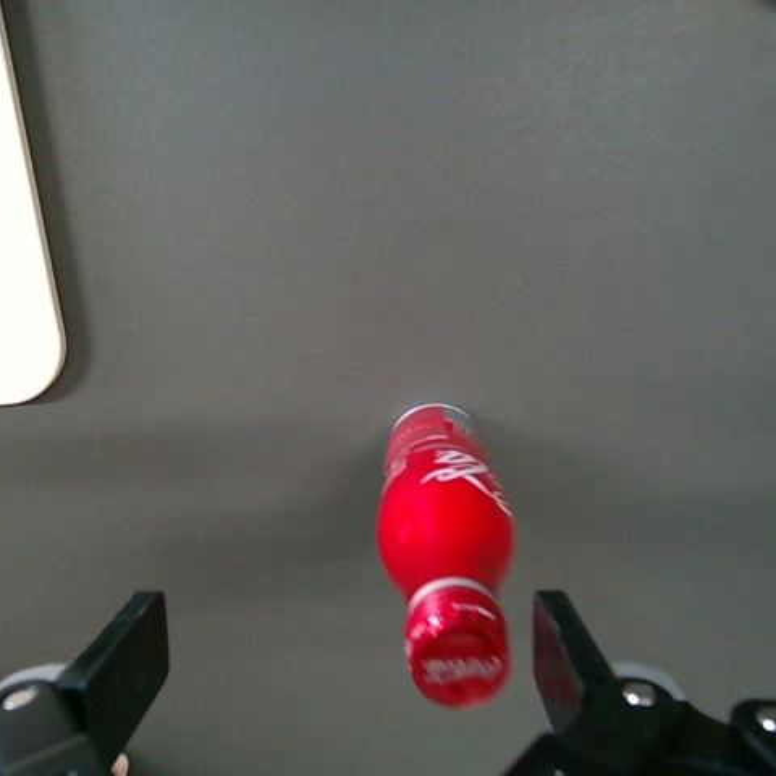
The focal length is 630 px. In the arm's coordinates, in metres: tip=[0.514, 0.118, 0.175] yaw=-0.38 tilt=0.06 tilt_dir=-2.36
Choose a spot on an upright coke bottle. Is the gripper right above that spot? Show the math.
Upright coke bottle: pixel (445, 547)
Where the gripper would land: (373, 429)
Gap right in the picture ≈ 0.027 m
Gap up in the picture ≈ 0.000 m
Picture right, in the arm's axes = (cos(yaw), sin(yaw)) = (cos(-0.38), sin(-0.38)) = (0.929, -0.371)
Picture up, in the arm's axes = (-sin(yaw), cos(yaw)) = (0.371, 0.929)
Move = gap right × picture right + gap up × picture up = 0.027 × (0.929, -0.371) + 0.000 × (0.371, 0.929) = (0.025, -0.010) m
Goal = tip + move = (0.514, 0.118) + (0.025, -0.010) = (0.539, 0.108) m
Distance to move = √(0.025² + (-0.010)²) = 0.027 m
Lined up (within 0.02 m)? 0.027 ≥ 0.02, so no
